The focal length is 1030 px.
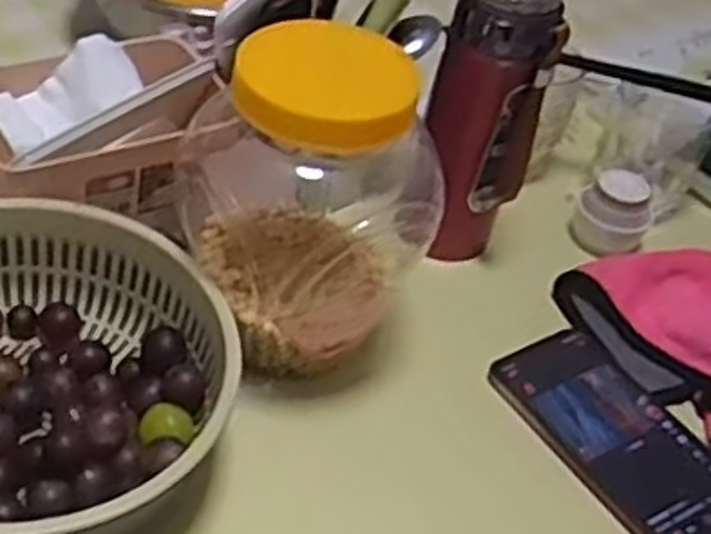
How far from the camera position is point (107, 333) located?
61.9 centimetres

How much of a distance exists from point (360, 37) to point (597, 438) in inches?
10.63

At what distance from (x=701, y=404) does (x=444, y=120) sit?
238mm

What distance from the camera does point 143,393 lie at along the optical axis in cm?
57.1

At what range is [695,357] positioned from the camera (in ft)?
2.212

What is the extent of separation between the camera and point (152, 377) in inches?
22.63

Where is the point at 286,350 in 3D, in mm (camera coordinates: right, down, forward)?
(-42, 49, 602)

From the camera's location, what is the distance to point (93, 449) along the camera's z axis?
0.517 m

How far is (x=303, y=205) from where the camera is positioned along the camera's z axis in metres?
0.683

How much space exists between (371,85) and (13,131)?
236 millimetres

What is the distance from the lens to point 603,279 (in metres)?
0.719

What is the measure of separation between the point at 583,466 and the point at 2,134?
1.316ft

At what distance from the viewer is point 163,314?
603 mm

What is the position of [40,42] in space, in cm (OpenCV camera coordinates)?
(-26.6, -18.9, 84.5)

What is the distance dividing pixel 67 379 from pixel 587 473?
300 mm

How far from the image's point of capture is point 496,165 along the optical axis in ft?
2.254

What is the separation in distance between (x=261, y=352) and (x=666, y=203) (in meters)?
0.387

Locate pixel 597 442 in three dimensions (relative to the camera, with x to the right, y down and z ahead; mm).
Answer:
(138, 102, 619)
